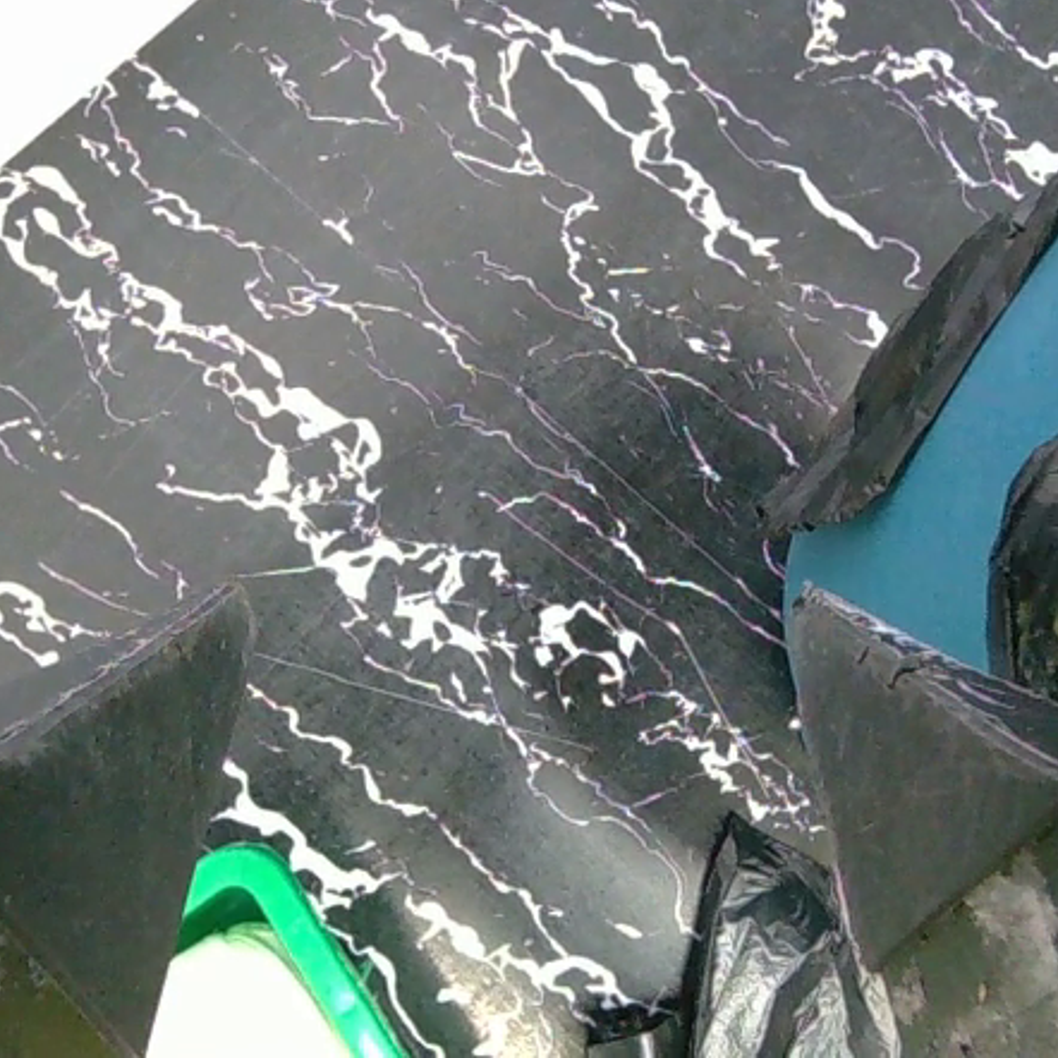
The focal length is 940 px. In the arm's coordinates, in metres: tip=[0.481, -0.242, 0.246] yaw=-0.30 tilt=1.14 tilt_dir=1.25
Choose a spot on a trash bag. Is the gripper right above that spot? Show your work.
Trash bag: pixel (779, 987)
Going straight down, the gripper lands at: (495, 699)
Offset right in the picture ≈ 0.105 m
Offset up in the picture ≈ -0.104 m
Picture right, in the arm's axes = (cos(yaw), sin(yaw)) = (cos(-0.30), sin(-0.30)) = (0.955, -0.296)
Picture up, in the arm's axes = (-sin(yaw), cos(yaw)) = (0.296, 0.955)
Move = offset right · picture right + offset up · picture up = 0.105 · (0.955, -0.296) + (-0.104) · (0.296, 0.955) = (0.069, -0.130) m
Goal = tip + move = (0.481, -0.242) + (0.069, -0.130) = (0.550, -0.372) m
Distance to move = √(0.069² + (-0.130)²) = 0.147 m
Lined up (within 0.02 m)? 0.147 ≥ 0.02, so no
